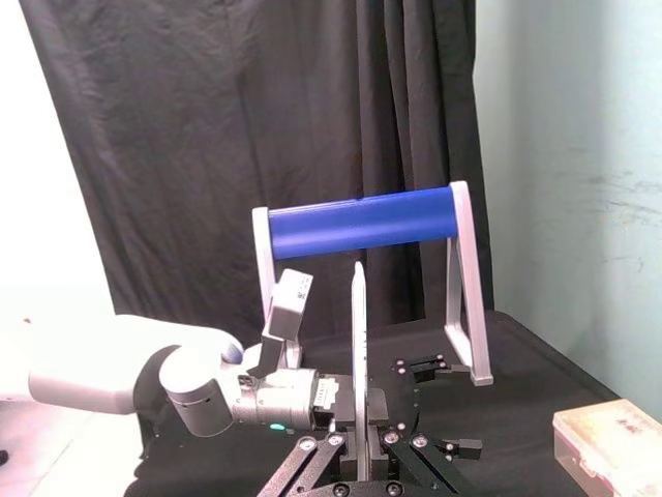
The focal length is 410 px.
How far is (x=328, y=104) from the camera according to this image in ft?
3.768

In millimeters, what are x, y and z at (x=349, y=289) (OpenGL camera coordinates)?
(41, -101, -1197)

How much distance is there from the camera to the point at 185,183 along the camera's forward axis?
4.442ft

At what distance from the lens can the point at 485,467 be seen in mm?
432

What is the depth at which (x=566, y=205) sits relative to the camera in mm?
968

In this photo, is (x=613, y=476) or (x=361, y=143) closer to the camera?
(x=613, y=476)

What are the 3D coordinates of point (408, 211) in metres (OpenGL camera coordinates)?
(0.101, 0.060, -0.564)

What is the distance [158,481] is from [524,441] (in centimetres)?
42.9

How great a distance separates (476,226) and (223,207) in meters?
0.814

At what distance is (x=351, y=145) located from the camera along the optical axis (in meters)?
1.129

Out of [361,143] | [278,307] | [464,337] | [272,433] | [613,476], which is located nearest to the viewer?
[278,307]

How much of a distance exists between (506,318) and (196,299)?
1086 mm

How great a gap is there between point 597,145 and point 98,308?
5.522ft

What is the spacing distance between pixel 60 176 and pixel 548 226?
1.608m

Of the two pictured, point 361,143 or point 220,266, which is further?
point 220,266

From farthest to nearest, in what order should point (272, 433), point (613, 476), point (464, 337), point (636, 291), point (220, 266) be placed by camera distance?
point (220, 266) > point (636, 291) > point (464, 337) > point (272, 433) > point (613, 476)

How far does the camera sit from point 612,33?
0.751 meters

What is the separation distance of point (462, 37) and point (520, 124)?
0.364m

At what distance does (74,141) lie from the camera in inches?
54.97

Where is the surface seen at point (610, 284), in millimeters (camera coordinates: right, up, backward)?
(593, -63, -868)

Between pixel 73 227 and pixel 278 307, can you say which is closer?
pixel 278 307

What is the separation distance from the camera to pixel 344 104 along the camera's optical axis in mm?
1111

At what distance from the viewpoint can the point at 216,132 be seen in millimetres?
1278
